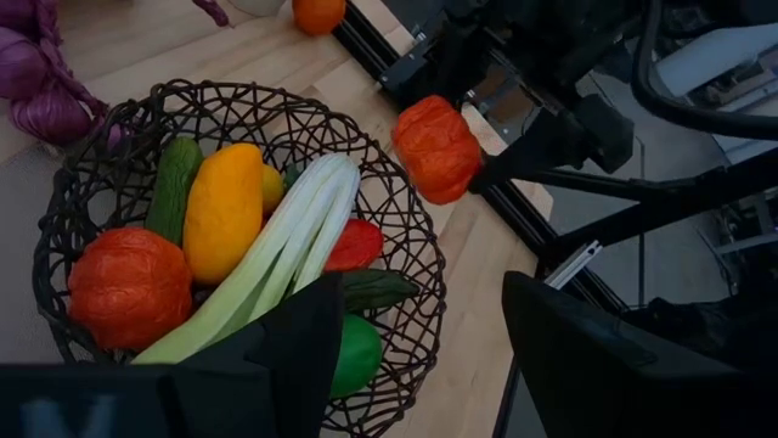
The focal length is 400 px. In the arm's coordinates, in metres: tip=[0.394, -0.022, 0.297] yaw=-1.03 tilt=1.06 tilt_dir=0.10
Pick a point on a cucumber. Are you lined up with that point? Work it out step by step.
Cucumber: pixel (176, 169)
Going straight down, the gripper lands at: (176, 407)
Error right in the picture ≈ -0.060 m
Error up in the picture ≈ 0.166 m
Picture right, in the arm's axes = (cos(yaw), sin(yaw)) = (cos(-1.03), sin(-1.03)) = (0.515, -0.857)
Picture up, in the arm's axes = (-sin(yaw), cos(yaw)) = (0.857, 0.515)
Move = error right × picture right + error up × picture up = -0.060 × (0.515, -0.857) + 0.166 × (0.857, 0.515) = (0.111, 0.137) m
New position = tip + move = (0.394, -0.022) + (0.111, 0.137) = (0.505, 0.115) m
Distance to move = √(0.111² + 0.137²) = 0.176 m
Lined up (within 0.02 m)? 0.176 ≥ 0.02, so no
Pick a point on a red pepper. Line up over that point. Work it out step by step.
Red pepper: pixel (358, 248)
Going straight down, the gripper lands at: (176, 407)
Error right in the picture ≈ 0.108 m
Error up in the picture ≈ 0.141 m
Picture right, in the arm's axes = (cos(yaw), sin(yaw)) = (cos(-1.03), sin(-1.03)) = (0.515, -0.857)
Picture up, in the arm's axes = (-sin(yaw), cos(yaw)) = (0.857, 0.515)
Move = error right × picture right + error up × picture up = 0.108 × (0.515, -0.857) + 0.141 × (0.857, 0.515) = (0.176, -0.020) m
New position = tip + move = (0.394, -0.022) + (0.176, -0.020) = (0.570, -0.042) m
Distance to move = √(0.176² + (-0.020)²) = 0.177 m
Already lined up (within 0.02 m)? 0.177 ≥ 0.02, so no
